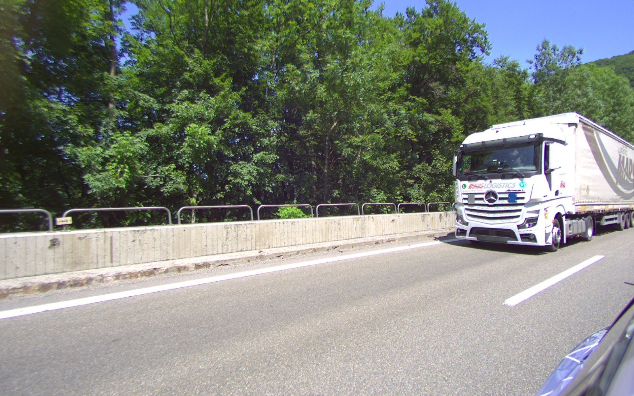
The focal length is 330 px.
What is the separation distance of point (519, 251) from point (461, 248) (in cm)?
146

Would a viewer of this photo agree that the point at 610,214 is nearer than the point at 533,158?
No

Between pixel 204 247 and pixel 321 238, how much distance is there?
3.51 metres

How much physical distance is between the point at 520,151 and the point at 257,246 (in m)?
8.99

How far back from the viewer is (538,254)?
8.44 m

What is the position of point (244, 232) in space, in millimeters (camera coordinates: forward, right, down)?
(8158, -1701, 910)

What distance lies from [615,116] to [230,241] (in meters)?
48.8

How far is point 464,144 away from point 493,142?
86 cm

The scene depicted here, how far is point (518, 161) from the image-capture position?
35.6 ft

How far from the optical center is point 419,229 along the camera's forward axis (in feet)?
42.1

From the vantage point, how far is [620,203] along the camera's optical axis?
13790 millimetres

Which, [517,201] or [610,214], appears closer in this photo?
[517,201]

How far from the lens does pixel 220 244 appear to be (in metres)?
7.75

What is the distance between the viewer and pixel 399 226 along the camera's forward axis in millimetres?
12156

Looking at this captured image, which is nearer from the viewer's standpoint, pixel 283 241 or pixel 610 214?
pixel 283 241

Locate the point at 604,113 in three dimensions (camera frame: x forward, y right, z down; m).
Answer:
(39.61, 35.27, -9.37)

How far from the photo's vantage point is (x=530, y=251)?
8917mm

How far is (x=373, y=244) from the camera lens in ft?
32.6

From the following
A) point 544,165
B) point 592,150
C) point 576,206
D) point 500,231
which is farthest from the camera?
point 592,150

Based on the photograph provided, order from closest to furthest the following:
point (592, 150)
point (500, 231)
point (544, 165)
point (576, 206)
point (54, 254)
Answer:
point (54, 254) < point (544, 165) < point (500, 231) < point (576, 206) < point (592, 150)

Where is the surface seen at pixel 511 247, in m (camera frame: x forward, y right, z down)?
(9.67, 5.88, 1.51)

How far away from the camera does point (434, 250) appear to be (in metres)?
9.07

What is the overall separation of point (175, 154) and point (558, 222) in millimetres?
13227
